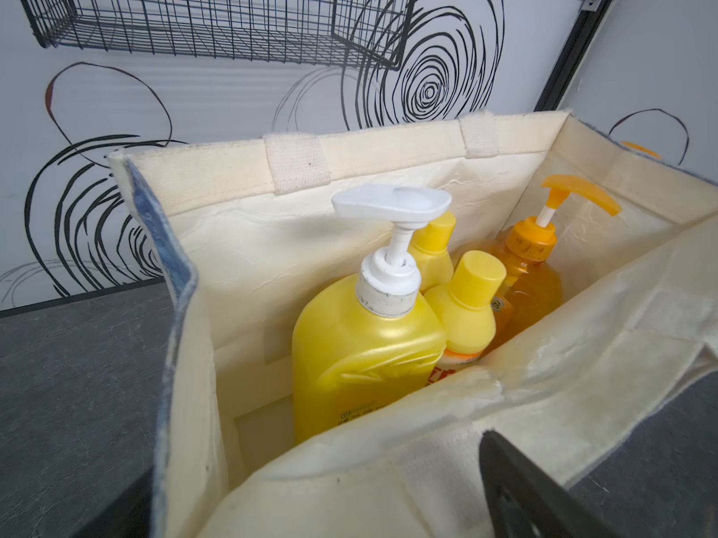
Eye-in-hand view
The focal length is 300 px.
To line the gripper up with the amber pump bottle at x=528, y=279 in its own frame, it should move 16.9 cm to the right and 3.9 cm down.
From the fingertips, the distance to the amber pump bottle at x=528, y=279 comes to 24.8 cm.
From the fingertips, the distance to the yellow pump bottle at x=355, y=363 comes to 7.5 cm.
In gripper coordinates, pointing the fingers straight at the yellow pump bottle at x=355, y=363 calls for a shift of 0.8 cm to the right and 3.2 cm down.
